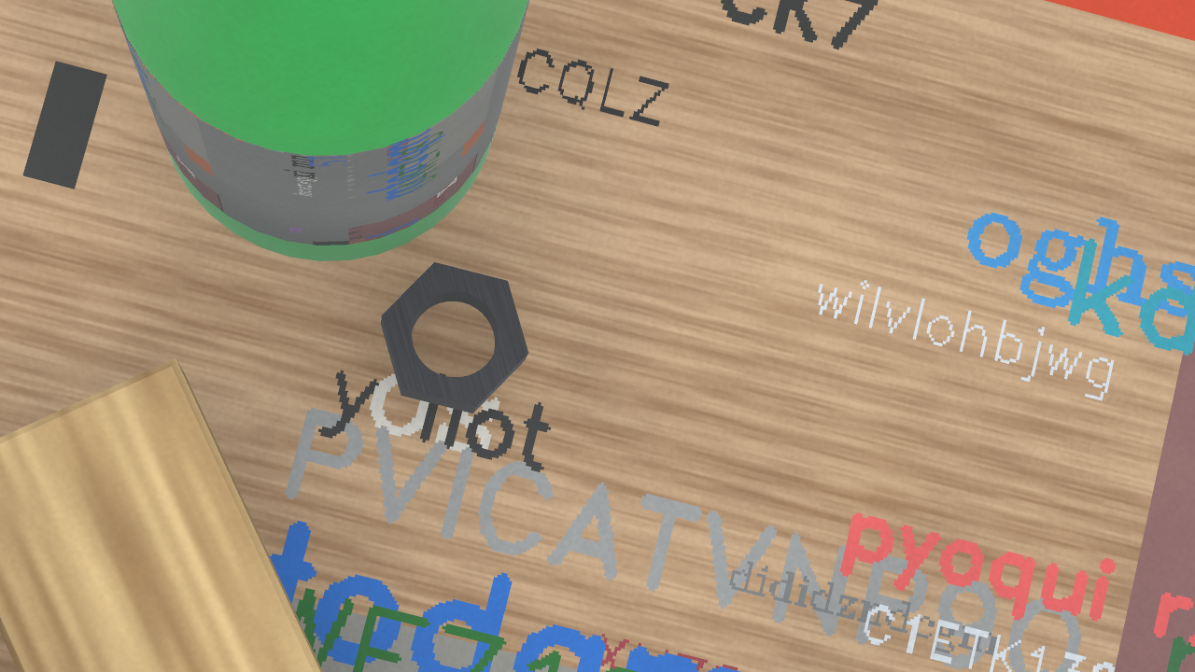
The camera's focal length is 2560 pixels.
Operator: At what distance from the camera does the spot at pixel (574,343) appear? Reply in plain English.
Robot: Estimated at 38.6 cm.
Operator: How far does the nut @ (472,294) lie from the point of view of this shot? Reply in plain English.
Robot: I'd say 37.5 cm.
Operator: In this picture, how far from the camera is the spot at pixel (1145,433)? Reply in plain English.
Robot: The spot at pixel (1145,433) sits about 39.2 cm away.
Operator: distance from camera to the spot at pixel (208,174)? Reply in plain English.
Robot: Somewhere near 34.2 cm.
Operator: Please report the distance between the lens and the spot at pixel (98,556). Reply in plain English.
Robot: Around 35.3 cm.
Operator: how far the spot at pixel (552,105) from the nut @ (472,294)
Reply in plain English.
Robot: approx 3.5 cm
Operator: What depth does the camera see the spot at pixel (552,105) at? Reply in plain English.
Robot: About 39.0 cm.
